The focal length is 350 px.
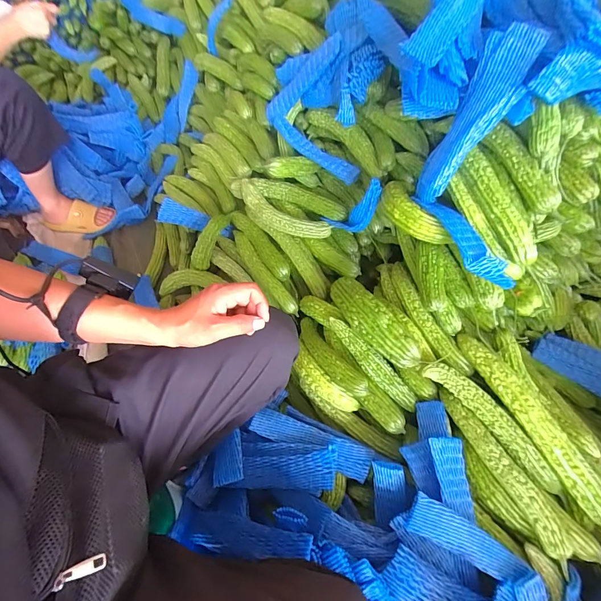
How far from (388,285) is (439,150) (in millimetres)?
295

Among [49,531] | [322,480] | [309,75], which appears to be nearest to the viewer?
[49,531]

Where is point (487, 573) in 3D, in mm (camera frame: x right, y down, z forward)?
(275, 401, 507)

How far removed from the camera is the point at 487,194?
590 millimetres

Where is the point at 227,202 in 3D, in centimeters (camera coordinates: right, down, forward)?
(-21.4, -28.6, 101.0)

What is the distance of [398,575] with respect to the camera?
505mm

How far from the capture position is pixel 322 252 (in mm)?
866

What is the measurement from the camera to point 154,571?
14.73 inches

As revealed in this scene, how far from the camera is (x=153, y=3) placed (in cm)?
161.2

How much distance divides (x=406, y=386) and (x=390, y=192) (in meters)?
0.379

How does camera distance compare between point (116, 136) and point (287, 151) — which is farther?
point (116, 136)

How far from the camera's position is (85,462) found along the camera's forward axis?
36.9 centimetres

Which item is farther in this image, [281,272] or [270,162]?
[281,272]

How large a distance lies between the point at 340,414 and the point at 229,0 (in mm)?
1314

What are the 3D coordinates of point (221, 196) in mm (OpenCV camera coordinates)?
(-238, -315, 1041)

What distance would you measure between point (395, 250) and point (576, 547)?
2.059 feet

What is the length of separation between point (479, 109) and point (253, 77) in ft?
2.191

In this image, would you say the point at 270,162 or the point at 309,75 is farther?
the point at 309,75

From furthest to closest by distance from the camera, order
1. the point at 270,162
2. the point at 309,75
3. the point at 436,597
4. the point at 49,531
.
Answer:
the point at 309,75
the point at 270,162
the point at 436,597
the point at 49,531

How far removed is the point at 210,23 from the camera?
1298mm

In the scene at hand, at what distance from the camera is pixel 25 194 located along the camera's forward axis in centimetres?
117.4

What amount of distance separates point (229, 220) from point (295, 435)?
1.843ft

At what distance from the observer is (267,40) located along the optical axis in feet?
3.259
